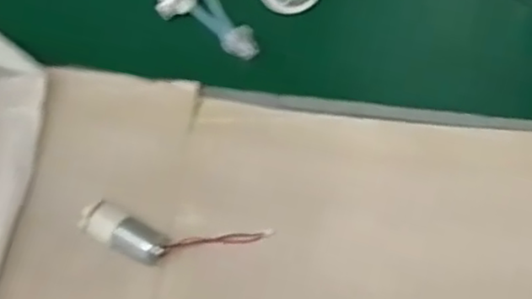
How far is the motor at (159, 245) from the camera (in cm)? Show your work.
Edge pixels: (86, 207), (260, 240)
Physical span ≈ 12.3 cm
Span in the image = √((260 − 86)² + (240 − 207)²) = 177 px
Focal length ≈ 670 px
Depth = focal length × physical span / span in the image = 670 × 12.3 / 177 = 46.6 cm
